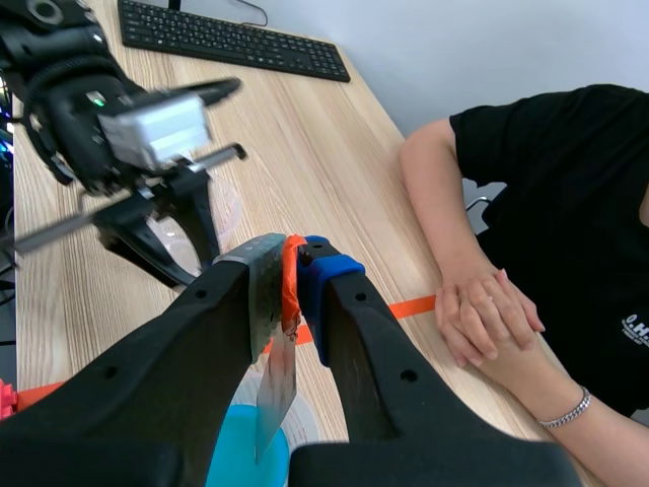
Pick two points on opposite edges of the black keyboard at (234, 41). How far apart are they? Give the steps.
Physical size ≈ 40.8 cm
Opposite edges: (121, 22), (341, 59)
Size in the image = √((341 - 121)² + (59 - 22)²) = 223 px
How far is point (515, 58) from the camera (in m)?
0.760
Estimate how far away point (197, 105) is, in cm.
19.8
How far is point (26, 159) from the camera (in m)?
0.424
